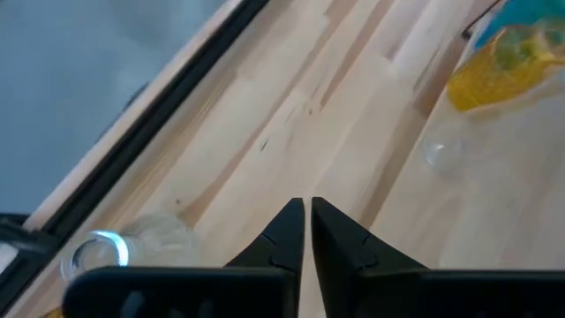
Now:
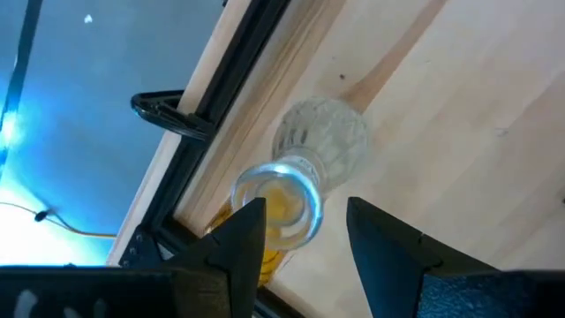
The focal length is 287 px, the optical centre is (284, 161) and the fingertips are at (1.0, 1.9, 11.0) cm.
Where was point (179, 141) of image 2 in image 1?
[15, 255]
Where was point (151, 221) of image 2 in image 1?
out of view
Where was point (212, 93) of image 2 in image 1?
[62, 213]
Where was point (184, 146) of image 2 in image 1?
[20, 261]
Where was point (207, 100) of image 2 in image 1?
[56, 218]
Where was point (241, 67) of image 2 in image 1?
[90, 197]
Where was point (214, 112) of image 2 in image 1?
[61, 228]
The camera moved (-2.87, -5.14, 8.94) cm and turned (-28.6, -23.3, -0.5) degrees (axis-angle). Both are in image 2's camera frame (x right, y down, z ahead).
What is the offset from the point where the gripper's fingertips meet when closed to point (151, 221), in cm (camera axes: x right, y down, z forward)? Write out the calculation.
Match in image 1: out of view, so can't triangulate
Estimated depth ~ 28.6 cm
Right of the camera = (x - centre x) * depth / focal length = (151 - 284) * 28.6 / 287 = -13.3 cm
Down from the camera = (y - centre y) * depth / focal length = (221 - 161) * 28.6 / 287 = 6.0 cm
Offset = (right, down, depth) - fingertips = (-13.3, 6.0, 28.6) - (1.0, 1.9, 11.0) = (-14.3, 4.1, 17.6) cm
Would the fingertips close on that exact spot? no
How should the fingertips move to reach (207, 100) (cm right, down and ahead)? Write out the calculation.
Match in image 1: (56, 218)
Lens distortion: small
Corrected for the turn = (56, 218) rotated by (28.6, 23.3, 0.5) degrees = (204, 71)
Shift in y = 71 - 100 = -29 px
Pixels from centre = 71 - 161 = -90 px
Depth = (focal length * move down - pixels from centre * move ahead) / shift = (287 * (-5.14) - (-90) * 8.94) / (-29) = (-1475.18 - (-804.6)) / (-29) = -670.58 / (-29) = 23.1 cm
Right of the camera = (x - centre x) * depth / focal length = (207 - 284) * 23.1 / 287 = -6.2 cm
Down from the camera = (y - centre y) * depth / focal length = (100 - 161) * 23.1 / 287 = -4.9 cm
Offset = (right, down, depth) - fingertips = (-6.2, -4.9, 23.1) - (1.0, 1.9, 11.0) = (-7.2, -6.8, 12.1) cm
Would the fingertips close on that exact spot? no
